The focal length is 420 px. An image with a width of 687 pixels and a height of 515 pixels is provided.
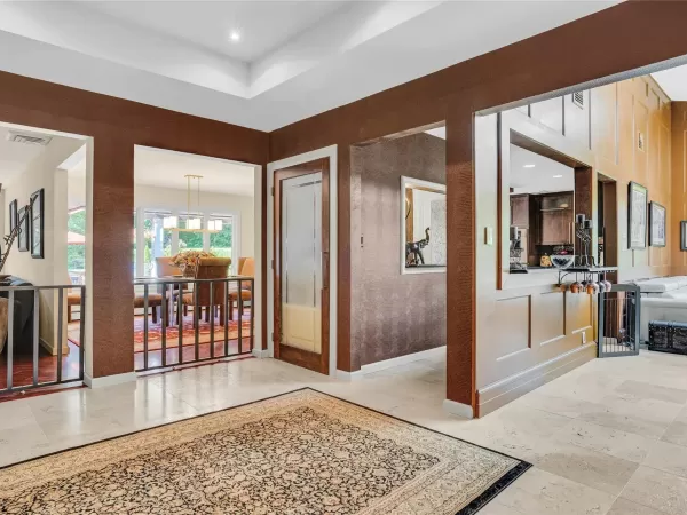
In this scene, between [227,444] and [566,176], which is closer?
[227,444]

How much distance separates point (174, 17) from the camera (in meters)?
2.92

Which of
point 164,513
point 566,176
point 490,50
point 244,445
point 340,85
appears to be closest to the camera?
point 164,513

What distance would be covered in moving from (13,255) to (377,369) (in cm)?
664

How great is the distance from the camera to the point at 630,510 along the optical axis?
6.22ft

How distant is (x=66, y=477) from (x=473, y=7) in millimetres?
3229

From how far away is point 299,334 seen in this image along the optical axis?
14.2 feet

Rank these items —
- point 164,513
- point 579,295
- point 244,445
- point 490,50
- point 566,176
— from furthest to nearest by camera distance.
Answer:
point 566,176, point 579,295, point 490,50, point 244,445, point 164,513

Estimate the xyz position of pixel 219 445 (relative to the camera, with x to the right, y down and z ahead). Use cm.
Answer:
(-72, 109, 240)

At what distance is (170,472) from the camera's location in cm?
208

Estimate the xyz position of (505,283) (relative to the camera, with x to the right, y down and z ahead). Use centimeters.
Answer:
(121, 19, 325)

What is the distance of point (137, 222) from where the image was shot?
7.99 m

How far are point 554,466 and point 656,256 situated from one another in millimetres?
6490

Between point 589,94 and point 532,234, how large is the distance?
4.03 meters

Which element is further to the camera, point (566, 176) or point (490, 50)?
point (566, 176)

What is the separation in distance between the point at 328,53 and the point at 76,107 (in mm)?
2079

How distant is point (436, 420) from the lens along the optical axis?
9.49 ft

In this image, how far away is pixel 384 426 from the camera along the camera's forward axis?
2757 mm

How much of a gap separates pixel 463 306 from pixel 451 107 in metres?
1.43

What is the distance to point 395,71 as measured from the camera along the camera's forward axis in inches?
125

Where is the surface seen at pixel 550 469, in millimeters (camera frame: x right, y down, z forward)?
(1059, 1095, 2241)

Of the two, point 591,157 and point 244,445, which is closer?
point 244,445

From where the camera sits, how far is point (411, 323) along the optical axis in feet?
15.2
